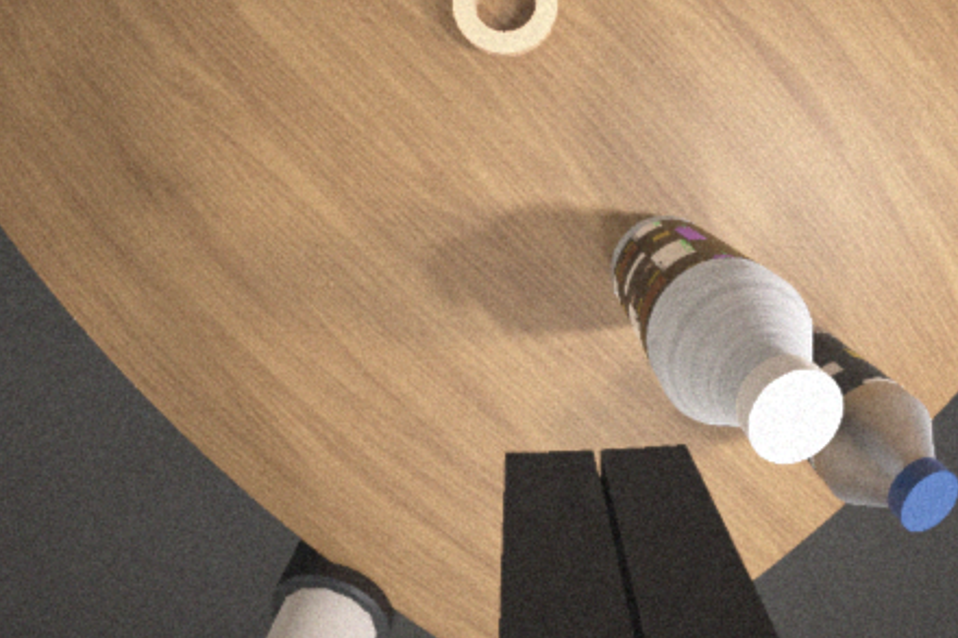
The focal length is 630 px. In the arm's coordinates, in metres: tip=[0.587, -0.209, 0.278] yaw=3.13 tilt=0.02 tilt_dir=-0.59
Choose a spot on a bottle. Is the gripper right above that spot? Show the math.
Bottle: pixel (726, 338)
Spot straight below the gripper: (545, 216)
Gap right in the image: about 0.054 m
Gap up in the image: about -0.017 m
Image right, in the arm's axes = (cos(yaw), sin(yaw)) = (cos(3.13), sin(3.13)) = (-1.000, 0.012)
Image up, in the arm's axes = (-sin(yaw), cos(yaw)) = (-0.012, -1.000)
Move = gap right * image right + gap up * image up = 0.054 * (-1.000, 0.012) + (-0.017) * (-0.012, -1.000) = (-0.054, 0.018) m
Target = tip + move = (0.587, -0.209) + (-0.054, 0.018) = (0.533, -0.191) m
Length of the move = sqrt((-0.054)^2 + 0.018^2) = 0.057 m
Lined up (within 0.02 m)? 0.057 >= 0.02, so no
